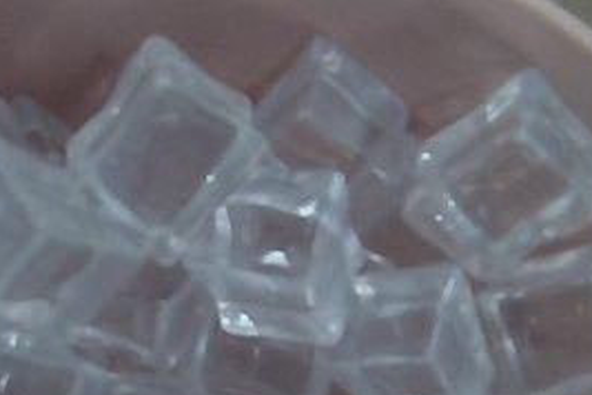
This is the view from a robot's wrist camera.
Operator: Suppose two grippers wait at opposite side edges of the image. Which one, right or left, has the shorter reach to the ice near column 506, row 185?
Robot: right
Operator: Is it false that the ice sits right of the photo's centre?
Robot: no
